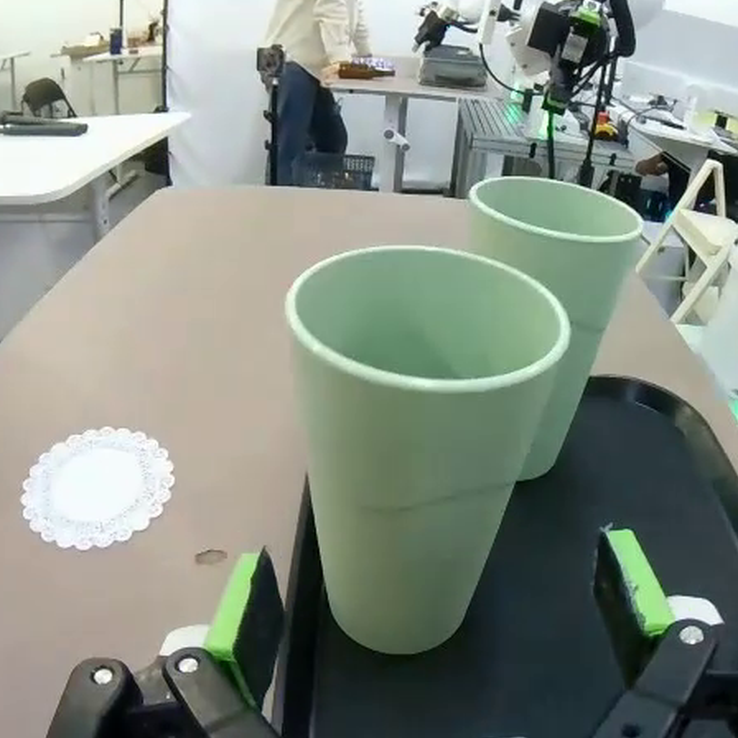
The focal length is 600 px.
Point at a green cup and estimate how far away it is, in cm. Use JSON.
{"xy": [430, 348], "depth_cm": 23.3}
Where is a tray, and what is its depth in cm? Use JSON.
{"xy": [526, 669], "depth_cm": 24.4}
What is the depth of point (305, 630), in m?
0.241
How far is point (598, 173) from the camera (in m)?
2.092
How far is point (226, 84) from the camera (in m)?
2.788
